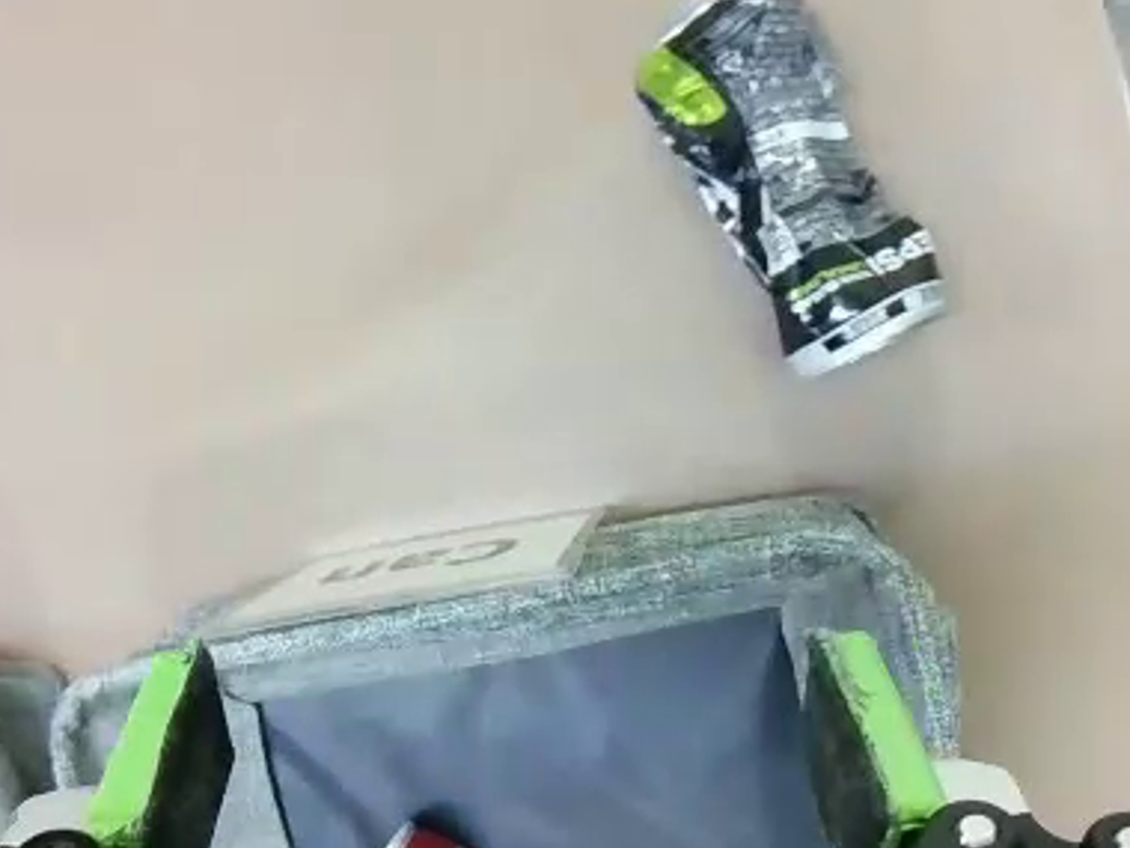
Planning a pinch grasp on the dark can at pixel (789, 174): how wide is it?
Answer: The width of the dark can at pixel (789, 174) is 0.055 m.
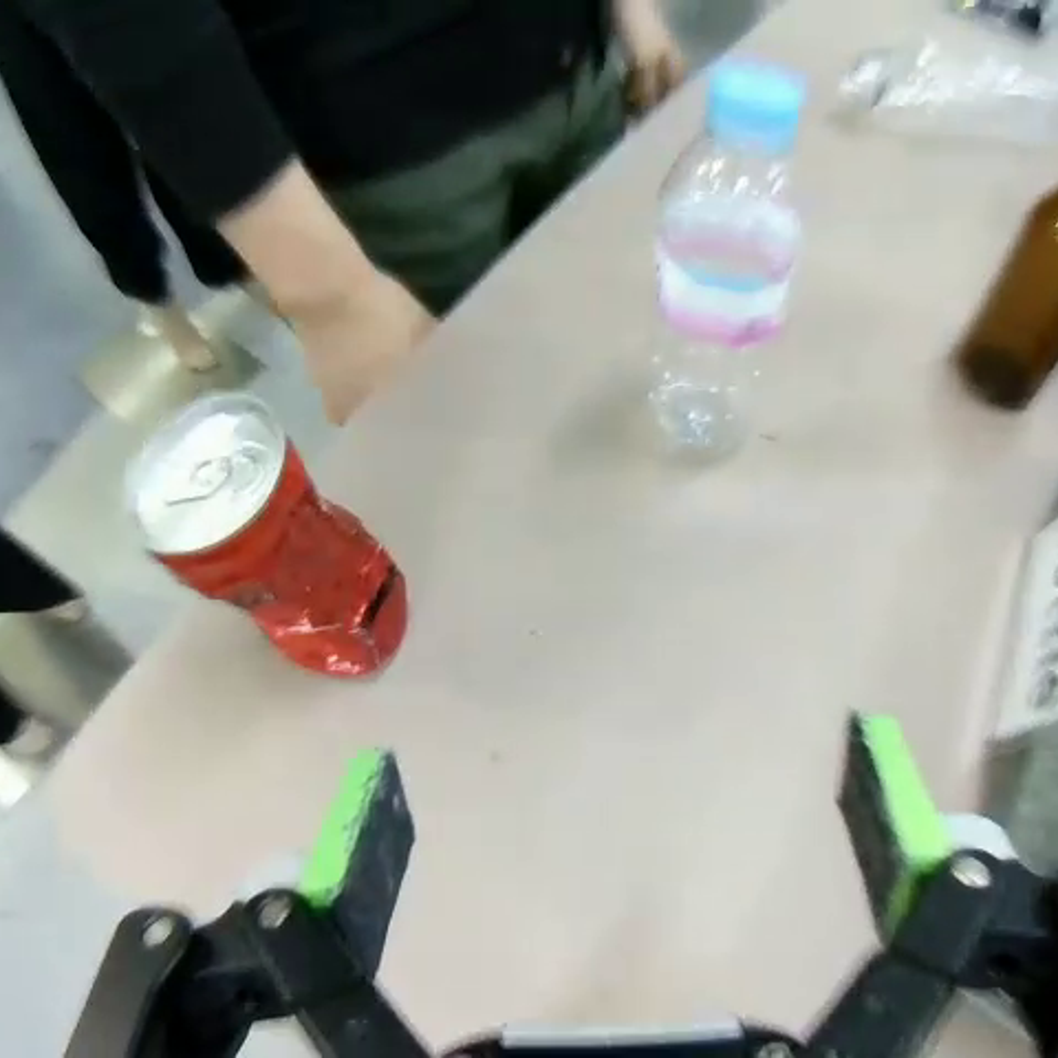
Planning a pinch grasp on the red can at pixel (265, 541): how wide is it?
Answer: The width of the red can at pixel (265, 541) is 0.044 m.
